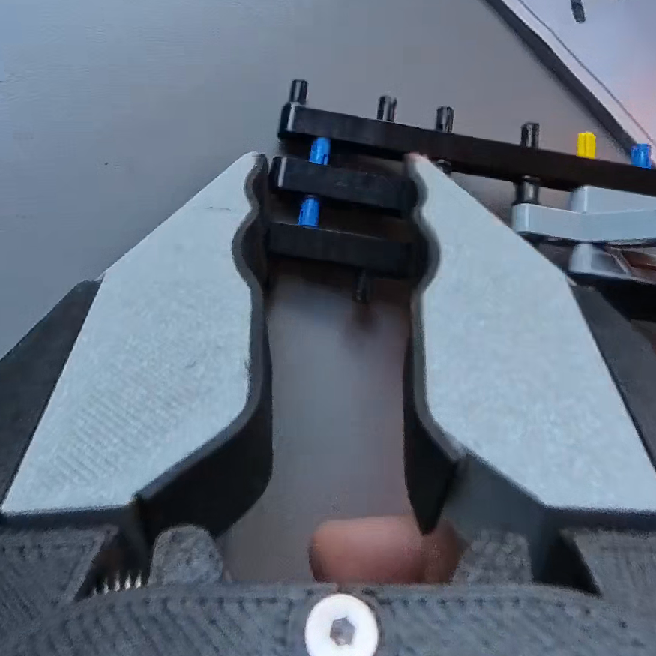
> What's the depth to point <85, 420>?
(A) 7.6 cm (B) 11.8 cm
A
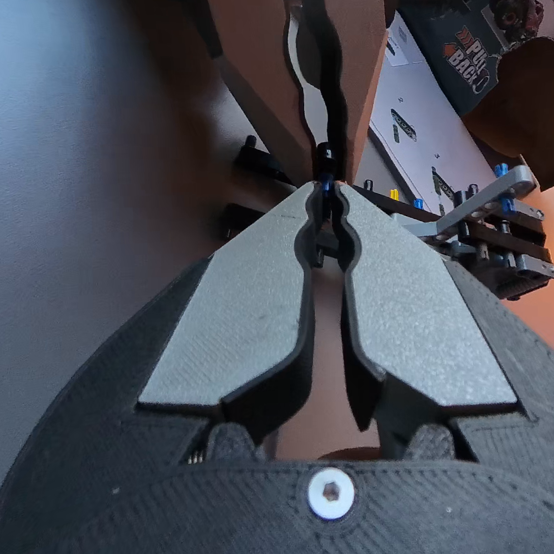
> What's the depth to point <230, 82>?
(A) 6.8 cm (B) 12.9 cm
B
